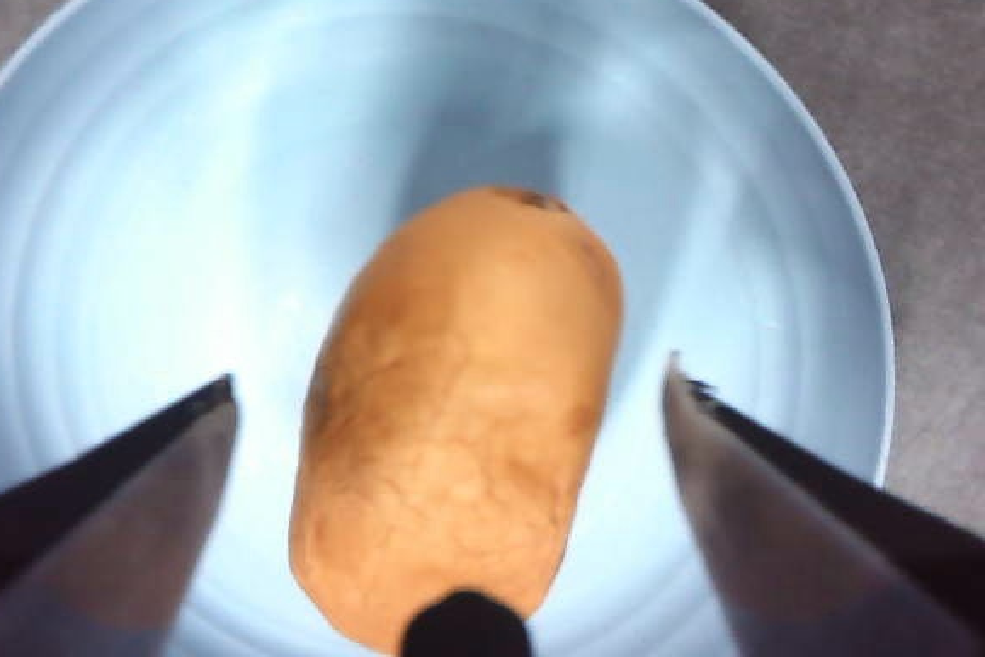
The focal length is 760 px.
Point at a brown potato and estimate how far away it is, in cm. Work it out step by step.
Pixel: (453, 409)
Opposite edges: (313, 381), (587, 457)
Size in pixels = √((587 - 313)² + (457 - 381)²) = 284 px
True size ≈ 4.9 cm
Distance = focal length × true size / size in pixels = 760 × 4.9 / 284 = 13.1 cm
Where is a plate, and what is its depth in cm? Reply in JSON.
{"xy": [165, 193], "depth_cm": 16.9}
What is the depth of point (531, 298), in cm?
12.1
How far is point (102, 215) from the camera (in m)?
0.169
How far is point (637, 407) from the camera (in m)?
0.178
